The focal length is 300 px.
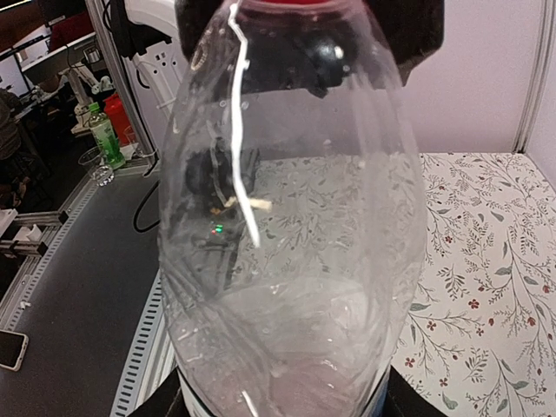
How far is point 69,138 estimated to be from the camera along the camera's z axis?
307.2cm

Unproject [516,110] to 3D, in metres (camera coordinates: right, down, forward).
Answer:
(0.616, -0.249, 0.568)

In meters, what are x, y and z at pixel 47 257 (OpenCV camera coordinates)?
(-0.564, 0.123, 0.562)

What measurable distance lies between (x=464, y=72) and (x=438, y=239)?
403 millimetres

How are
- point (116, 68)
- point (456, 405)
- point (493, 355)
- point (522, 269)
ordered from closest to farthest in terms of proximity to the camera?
point (456, 405)
point (493, 355)
point (522, 269)
point (116, 68)

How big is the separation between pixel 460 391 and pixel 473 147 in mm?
626

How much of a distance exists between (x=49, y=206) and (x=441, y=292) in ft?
9.86

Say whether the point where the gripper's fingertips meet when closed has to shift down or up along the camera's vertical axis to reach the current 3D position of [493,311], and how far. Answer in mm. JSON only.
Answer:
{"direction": "down", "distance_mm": 101}

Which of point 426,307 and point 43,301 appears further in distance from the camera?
point 43,301

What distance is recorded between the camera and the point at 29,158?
7.319 feet

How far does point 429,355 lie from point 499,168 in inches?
19.16

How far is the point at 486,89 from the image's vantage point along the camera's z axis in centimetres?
55.4

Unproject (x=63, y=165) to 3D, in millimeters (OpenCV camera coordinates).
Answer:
(-2488, -480, 2783)

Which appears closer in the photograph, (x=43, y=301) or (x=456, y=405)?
(x=456, y=405)

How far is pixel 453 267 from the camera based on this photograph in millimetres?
409

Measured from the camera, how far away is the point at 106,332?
0.41 metres

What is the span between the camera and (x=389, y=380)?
67 millimetres

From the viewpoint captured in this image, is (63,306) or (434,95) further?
(434,95)

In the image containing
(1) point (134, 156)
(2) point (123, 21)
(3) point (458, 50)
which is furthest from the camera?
(1) point (134, 156)

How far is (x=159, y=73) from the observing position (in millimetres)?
397

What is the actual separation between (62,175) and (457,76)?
341.5 centimetres

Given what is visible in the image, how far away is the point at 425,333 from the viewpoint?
1.129 feet

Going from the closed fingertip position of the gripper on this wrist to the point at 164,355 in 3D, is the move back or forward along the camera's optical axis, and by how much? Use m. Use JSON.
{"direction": "forward", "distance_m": 0.279}

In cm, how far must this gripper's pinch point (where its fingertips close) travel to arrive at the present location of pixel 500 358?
38.6

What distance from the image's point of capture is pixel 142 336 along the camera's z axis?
39.8cm

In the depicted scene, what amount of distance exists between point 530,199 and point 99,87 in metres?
1.46

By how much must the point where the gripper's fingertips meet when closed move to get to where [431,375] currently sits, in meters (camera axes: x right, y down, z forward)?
(0.192, 0.161, 0.206)
